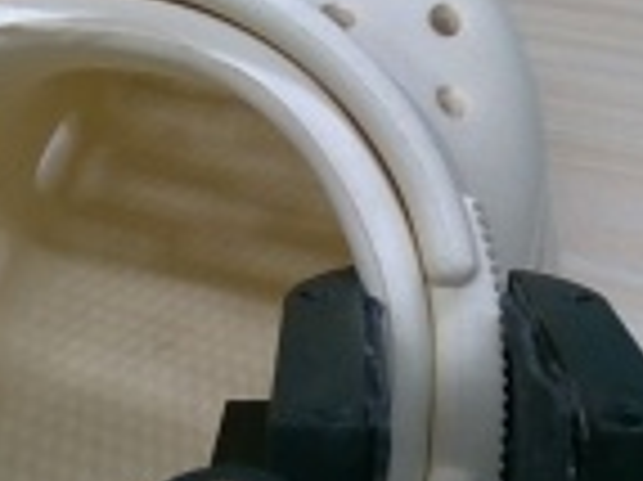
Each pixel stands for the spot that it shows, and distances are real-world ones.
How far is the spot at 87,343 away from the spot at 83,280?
1.2 cm.
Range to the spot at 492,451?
9.3 cm.
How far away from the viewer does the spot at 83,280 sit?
18.6 cm.
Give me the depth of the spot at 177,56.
10.2 cm.
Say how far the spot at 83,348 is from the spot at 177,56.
9.3 cm.
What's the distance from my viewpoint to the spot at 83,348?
18.2 cm.
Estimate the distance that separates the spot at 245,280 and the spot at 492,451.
10.5 cm.
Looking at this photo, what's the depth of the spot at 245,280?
19.3 cm.
